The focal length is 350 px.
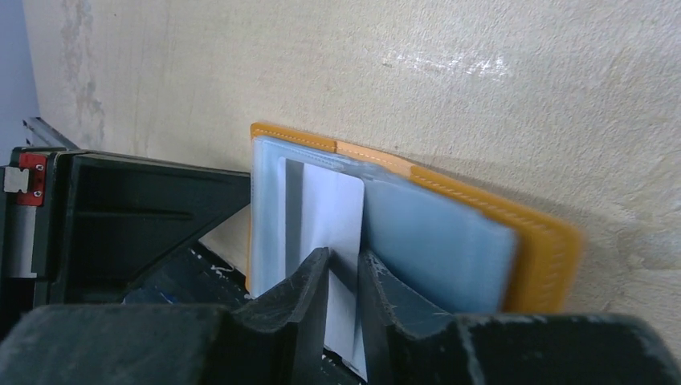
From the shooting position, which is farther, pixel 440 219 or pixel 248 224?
pixel 248 224

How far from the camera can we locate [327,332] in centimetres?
15.9

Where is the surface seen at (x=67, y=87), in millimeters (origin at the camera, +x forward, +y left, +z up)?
(389, 316, 124)

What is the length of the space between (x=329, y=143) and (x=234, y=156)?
0.08 m

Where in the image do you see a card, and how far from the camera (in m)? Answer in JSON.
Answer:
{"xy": [333, 208], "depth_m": 0.146}

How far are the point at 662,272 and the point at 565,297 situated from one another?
24 millimetres

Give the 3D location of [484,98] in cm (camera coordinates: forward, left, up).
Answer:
(11.3, -4.5, 3.2)

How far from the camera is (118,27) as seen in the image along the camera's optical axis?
10.84 inches

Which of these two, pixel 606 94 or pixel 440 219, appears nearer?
pixel 606 94

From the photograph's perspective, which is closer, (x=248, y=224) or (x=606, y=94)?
(x=606, y=94)

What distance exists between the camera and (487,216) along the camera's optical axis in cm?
11.0

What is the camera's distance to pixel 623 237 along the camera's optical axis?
96 mm

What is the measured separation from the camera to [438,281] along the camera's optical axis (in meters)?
0.12

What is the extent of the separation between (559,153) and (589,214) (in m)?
0.02

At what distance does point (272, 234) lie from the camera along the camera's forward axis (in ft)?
0.58

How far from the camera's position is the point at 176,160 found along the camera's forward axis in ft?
0.83

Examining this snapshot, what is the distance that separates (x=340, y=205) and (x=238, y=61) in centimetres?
10.5

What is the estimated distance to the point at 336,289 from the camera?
152 mm
